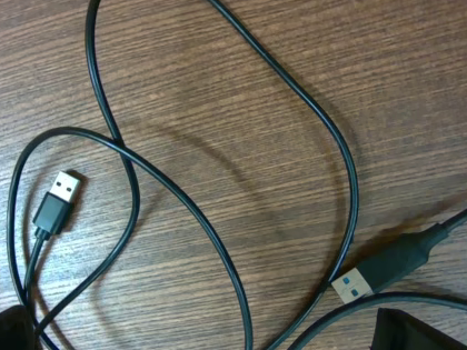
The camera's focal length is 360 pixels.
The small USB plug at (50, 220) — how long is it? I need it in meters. 0.034 metres
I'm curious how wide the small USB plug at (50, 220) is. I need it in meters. 0.015 metres
